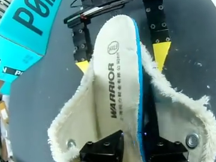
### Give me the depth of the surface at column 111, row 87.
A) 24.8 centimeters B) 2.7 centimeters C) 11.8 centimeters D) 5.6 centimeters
C) 11.8 centimeters

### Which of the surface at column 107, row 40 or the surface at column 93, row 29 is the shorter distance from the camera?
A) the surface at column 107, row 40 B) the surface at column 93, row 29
A) the surface at column 107, row 40

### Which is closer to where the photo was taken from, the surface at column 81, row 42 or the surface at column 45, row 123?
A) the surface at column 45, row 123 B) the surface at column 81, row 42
B) the surface at column 81, row 42

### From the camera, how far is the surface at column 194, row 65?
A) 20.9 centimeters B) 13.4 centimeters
B) 13.4 centimeters

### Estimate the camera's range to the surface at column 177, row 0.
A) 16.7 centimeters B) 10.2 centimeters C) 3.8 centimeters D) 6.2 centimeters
A) 16.7 centimeters

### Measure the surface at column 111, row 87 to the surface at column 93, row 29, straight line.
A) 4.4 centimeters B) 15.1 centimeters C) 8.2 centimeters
B) 15.1 centimeters

